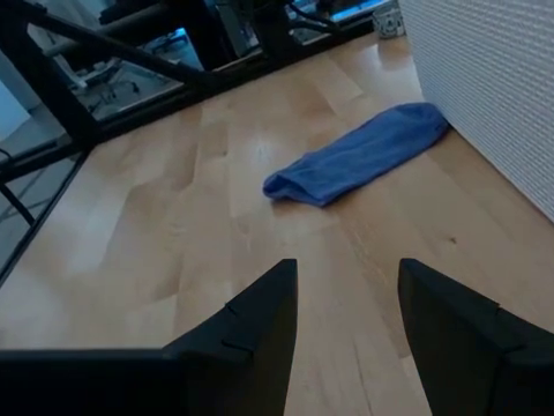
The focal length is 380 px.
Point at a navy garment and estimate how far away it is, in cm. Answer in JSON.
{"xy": [397, 134], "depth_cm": 34.1}
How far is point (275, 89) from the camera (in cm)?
57.1
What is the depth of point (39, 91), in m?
0.56
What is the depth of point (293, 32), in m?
0.64
